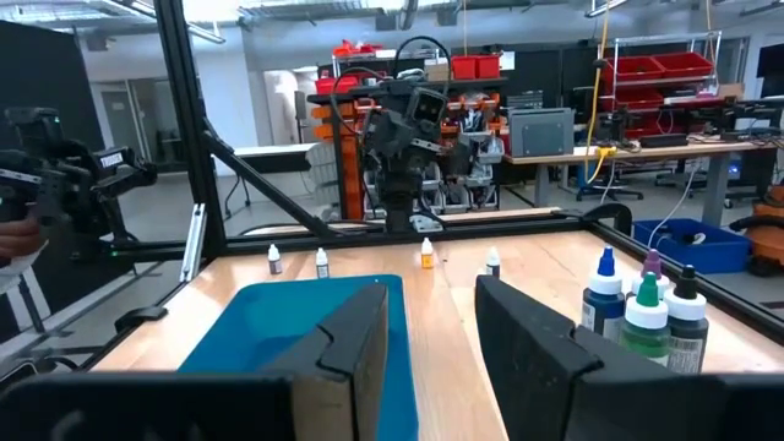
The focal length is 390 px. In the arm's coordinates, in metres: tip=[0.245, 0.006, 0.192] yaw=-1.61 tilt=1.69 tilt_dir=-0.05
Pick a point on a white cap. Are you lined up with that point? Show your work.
White cap: pixel (687, 308)
Going straight down, the gripper lands: below the picture
Gap right in the picture: about 0.209 m
Gap up in the picture: about 0.176 m
Picture right, in the arm's axes = (cos(yaw), sin(yaw)) = (cos(-1.61), sin(-1.61)) = (-0.039, -0.999)
Picture up, in the arm's axes = (-sin(yaw), cos(yaw)) = (0.999, -0.039)
Move = gap right * picture right + gap up * picture up = 0.209 * (-0.039, -0.999) + 0.176 * (0.999, -0.039) = (0.168, -0.216) m
Goal = tip + move = (0.245, 0.006) + (0.168, -0.216) = (0.413, -0.210) m
Length of the move = sqrt(0.168^2 + (-0.216)^2) = 0.274 m
Lined up (within 0.02 m)? 0.274 >= 0.02, so no
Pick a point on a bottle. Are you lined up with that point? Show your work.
Bottle: pixel (643, 330)
Going straight down, the gripper lands: below the picture
Gap right in the picture: about 0.168 m
Gap up in the picture: about 0.163 m
Picture right, in the arm's axes = (cos(yaw), sin(yaw)) = (cos(-1.61), sin(-1.61)) = (-0.039, -0.999)
Picture up, in the arm's axes = (-sin(yaw), cos(yaw)) = (0.999, -0.039)
Move = gap right * picture right + gap up * picture up = 0.168 * (-0.039, -0.999) + 0.163 * (0.999, -0.039) = (0.156, -0.174) m
Goal = tip + move = (0.245, 0.006) + (0.156, -0.174) = (0.401, -0.168) m
Length of the move = sqrt(0.156^2 + (-0.174)^2) = 0.234 m
Lined up (within 0.02 m)? 0.234 >= 0.02, so no
